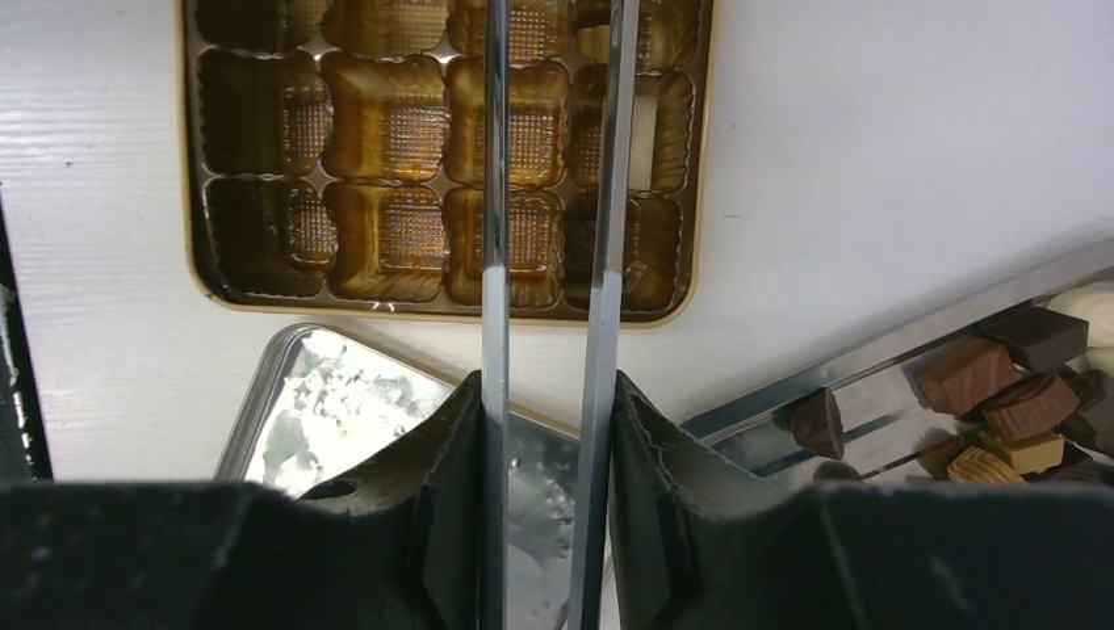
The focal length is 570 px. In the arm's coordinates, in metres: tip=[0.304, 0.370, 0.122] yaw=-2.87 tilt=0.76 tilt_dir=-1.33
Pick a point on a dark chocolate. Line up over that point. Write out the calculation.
Dark chocolate: at (1042, 335)
Where the gripper would land: (545, 328)
Offset right in the picture ~ 0.209 m
Offset up in the picture ~ -0.003 m
Picture right, in the arm's axes = (cos(yaw), sin(yaw)) = (cos(-2.87), sin(-2.87)) = (-0.963, -0.268)
Picture up, in the arm's axes = (-sin(yaw), cos(yaw)) = (0.268, -0.963)
Move = offset right * picture right + offset up * picture up = 0.209 * (-0.963, -0.268) + (-0.003) * (0.268, -0.963) = (-0.202, -0.053) m
Target = tip + move = (0.304, 0.370) + (-0.202, -0.053) = (0.102, 0.317) m
Distance to move = sqrt((-0.202)**2 + (-0.053)**2) = 0.209 m
Lined up to begin with (within 0.02 m)? 0.209 >= 0.02, so no
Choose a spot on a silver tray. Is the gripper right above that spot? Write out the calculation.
Silver tray: at (891, 427)
Where the gripper would land: (545, 328)
Offset right in the picture ~ 0.162 m
Offset up in the picture ~ -0.050 m
Picture right, in the arm's axes = (cos(yaw), sin(yaw)) = (cos(-2.87), sin(-2.87)) = (-0.963, -0.268)
Picture up, in the arm's axes = (-sin(yaw), cos(yaw)) = (0.268, -0.963)
Move = offset right * picture right + offset up * picture up = 0.162 * (-0.963, -0.268) + (-0.050) * (0.268, -0.963) = (-0.169, 0.005) m
Target = tip + move = (0.304, 0.370) + (-0.169, 0.005) = (0.135, 0.375) m
Distance to move = sqrt((-0.169)**2 + 0.005**2) = 0.169 m
Lined up (within 0.02 m)? 0.169 >= 0.02, so no
